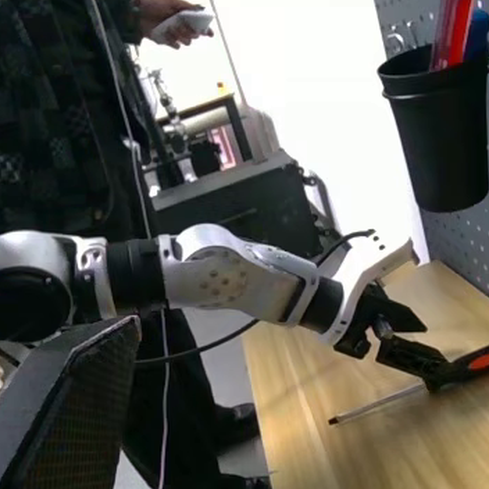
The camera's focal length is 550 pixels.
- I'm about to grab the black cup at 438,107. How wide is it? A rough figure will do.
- 0.06 m
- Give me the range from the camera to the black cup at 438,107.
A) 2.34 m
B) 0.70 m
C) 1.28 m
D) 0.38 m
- D
